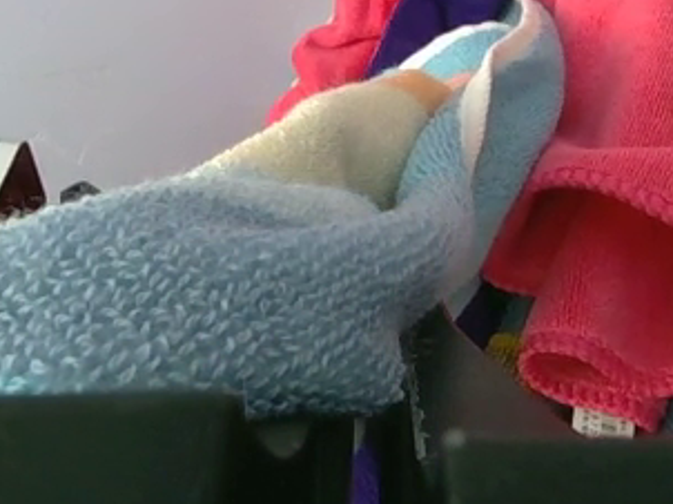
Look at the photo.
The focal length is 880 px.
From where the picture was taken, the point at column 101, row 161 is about 22.5 inches away.
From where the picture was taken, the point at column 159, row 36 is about 22.1 inches away.
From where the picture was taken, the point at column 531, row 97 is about 7.6 inches away.
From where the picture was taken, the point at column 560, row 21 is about 11.3 inches away.
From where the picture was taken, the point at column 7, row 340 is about 2.8 inches away.
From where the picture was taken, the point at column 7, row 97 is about 21.4 inches away.
